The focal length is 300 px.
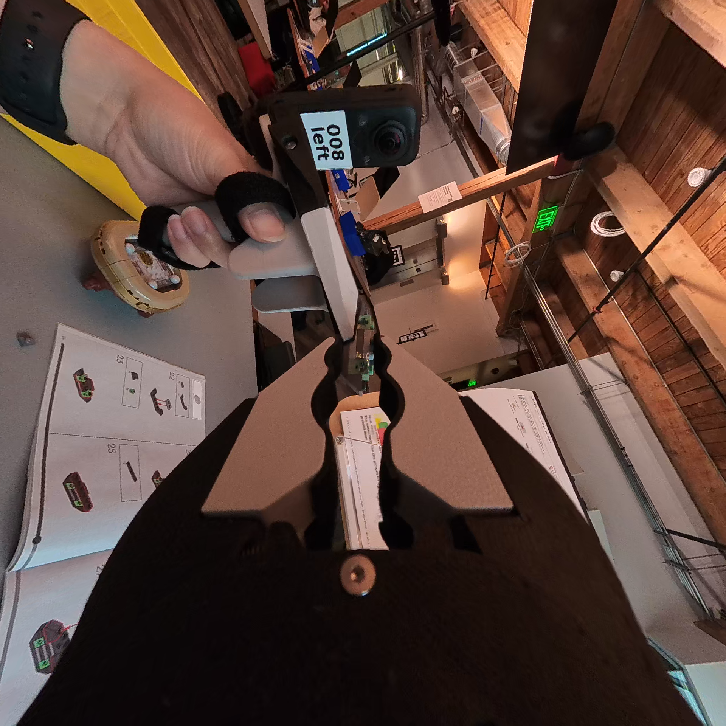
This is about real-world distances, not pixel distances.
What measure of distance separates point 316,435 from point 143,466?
0.317 meters

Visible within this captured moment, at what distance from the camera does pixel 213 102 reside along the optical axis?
8.086ft

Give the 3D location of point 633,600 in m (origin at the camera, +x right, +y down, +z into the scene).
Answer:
(2.985, 2.626, 3.365)

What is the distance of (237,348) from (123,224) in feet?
0.827

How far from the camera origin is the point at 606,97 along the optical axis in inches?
104.64

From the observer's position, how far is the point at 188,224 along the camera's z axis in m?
0.174

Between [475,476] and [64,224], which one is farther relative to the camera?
[64,224]

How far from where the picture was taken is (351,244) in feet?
7.584

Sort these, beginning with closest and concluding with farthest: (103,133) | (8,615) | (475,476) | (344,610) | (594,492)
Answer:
(344,610) < (475,476) < (103,133) < (8,615) < (594,492)

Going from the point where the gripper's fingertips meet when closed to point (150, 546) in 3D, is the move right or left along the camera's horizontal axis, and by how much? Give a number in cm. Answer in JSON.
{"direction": "left", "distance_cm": 3.9}

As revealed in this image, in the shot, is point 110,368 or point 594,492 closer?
point 110,368

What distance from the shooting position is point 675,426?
3.249 metres

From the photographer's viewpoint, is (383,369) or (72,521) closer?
(383,369)

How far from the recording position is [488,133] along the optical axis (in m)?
3.977

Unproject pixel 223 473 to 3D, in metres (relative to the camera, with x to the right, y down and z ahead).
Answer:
(-0.033, 0.026, 0.071)

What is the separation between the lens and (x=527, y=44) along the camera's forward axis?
2.208 meters

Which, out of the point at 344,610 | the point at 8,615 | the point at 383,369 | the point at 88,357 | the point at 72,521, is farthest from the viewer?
the point at 88,357

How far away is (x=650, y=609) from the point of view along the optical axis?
10.841 ft

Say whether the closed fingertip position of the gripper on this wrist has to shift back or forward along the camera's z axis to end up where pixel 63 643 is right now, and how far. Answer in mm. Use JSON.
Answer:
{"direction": "forward", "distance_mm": 64}

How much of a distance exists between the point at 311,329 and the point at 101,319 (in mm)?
2877

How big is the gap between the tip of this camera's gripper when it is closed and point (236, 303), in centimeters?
49.5

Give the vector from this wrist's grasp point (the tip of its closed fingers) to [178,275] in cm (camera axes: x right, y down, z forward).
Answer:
(-22.4, -9.3, 21.9)

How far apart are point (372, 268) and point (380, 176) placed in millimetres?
1098

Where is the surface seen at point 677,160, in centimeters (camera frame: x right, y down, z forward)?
(259.6, -167.7, 251.8)

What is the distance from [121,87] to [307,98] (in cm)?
10.3

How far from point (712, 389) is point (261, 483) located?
14.176 feet

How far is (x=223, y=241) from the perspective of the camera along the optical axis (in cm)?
18.8
